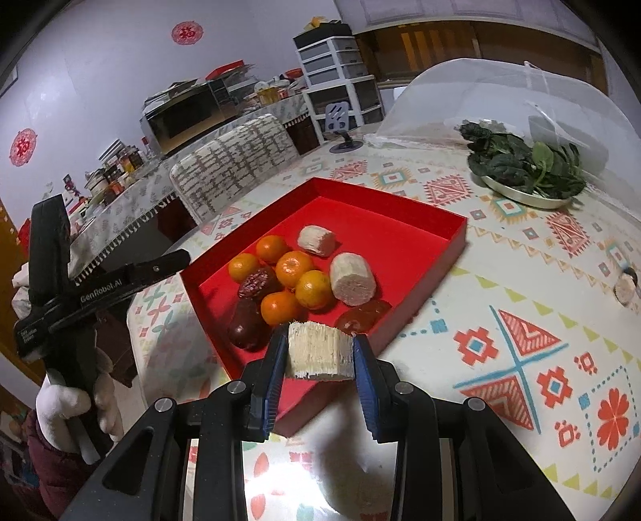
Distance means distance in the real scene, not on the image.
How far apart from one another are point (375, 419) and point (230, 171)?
71.7 cm

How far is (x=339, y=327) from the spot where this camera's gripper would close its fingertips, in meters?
0.039

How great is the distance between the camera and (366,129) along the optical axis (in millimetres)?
591

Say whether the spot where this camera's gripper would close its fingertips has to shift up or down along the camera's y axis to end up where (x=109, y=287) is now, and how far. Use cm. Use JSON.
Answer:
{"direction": "up", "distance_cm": 3.0}

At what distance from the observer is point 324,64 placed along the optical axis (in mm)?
1060

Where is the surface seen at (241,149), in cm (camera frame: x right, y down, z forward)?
(-22.1, -37.5, 63.4)

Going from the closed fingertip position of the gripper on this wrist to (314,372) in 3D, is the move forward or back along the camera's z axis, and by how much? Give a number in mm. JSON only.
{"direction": "back", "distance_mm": 27}

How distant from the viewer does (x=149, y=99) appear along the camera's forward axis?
81.7 centimetres

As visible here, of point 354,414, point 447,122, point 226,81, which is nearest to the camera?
point 354,414

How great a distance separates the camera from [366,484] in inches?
4.31

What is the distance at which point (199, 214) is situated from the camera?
61.1cm

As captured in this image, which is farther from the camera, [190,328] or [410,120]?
[410,120]

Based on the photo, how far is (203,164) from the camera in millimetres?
580

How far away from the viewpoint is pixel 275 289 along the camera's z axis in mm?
237

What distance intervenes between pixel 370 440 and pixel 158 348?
0.256m

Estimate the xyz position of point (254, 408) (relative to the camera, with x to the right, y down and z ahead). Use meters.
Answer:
(-0.020, 0.043, 0.070)

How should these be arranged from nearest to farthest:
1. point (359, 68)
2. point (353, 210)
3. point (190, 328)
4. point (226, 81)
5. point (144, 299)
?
point (190, 328) → point (353, 210) → point (144, 299) → point (359, 68) → point (226, 81)

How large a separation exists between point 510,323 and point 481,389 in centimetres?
6.2

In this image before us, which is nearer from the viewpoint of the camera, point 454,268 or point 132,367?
point 454,268

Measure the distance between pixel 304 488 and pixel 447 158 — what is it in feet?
1.590

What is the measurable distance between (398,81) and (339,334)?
1.678 m

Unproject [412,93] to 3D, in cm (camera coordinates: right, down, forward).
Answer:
(20.0, -38.5, 38.2)

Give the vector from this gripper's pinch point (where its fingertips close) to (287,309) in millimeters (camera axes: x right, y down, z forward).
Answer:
(-25, -10, 65)

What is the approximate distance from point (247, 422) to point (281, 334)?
0.166ft

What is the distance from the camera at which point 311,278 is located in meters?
0.199

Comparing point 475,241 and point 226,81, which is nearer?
point 475,241

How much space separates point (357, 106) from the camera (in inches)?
45.30
